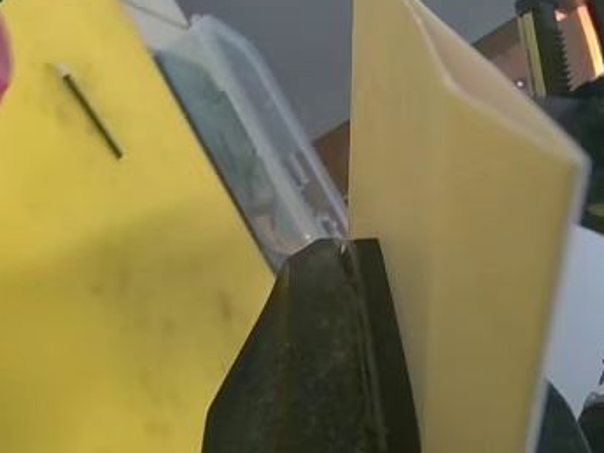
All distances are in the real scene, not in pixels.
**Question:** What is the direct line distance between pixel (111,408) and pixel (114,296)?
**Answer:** 5.7 centimeters

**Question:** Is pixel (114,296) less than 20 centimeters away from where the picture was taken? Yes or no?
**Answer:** no

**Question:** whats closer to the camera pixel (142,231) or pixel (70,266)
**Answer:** pixel (70,266)

